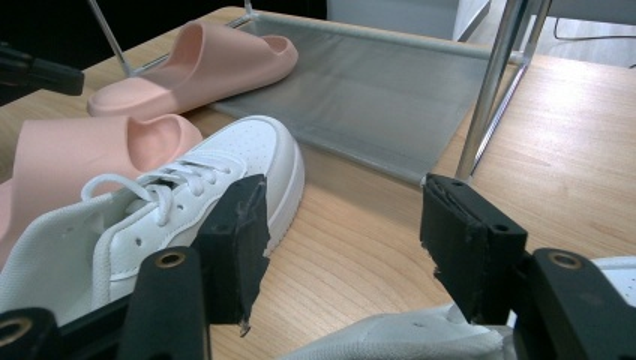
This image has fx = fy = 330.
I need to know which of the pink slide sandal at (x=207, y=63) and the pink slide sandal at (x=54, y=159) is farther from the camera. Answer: The pink slide sandal at (x=207, y=63)
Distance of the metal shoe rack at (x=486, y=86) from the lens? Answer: 19.1cm
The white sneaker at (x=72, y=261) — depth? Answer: 17.4cm
